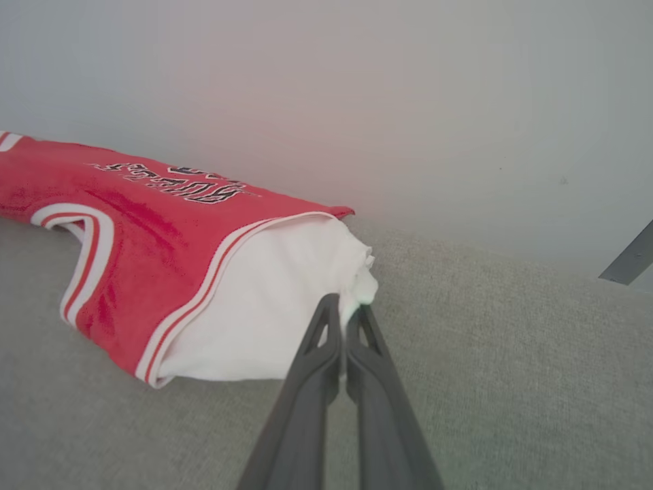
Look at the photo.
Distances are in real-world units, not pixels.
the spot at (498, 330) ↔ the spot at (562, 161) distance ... 9 in
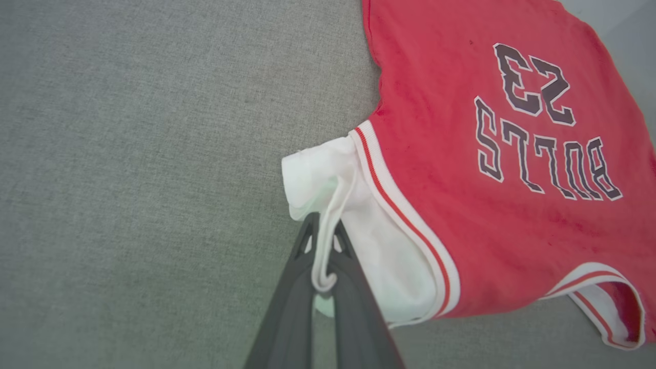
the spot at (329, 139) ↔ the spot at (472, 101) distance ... 5 in
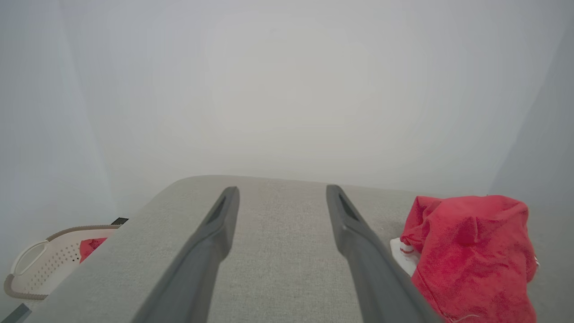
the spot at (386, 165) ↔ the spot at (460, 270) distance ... 21 in
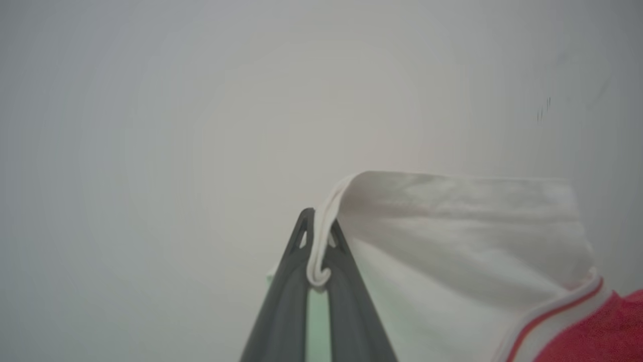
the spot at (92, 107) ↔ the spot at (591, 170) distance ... 29 in
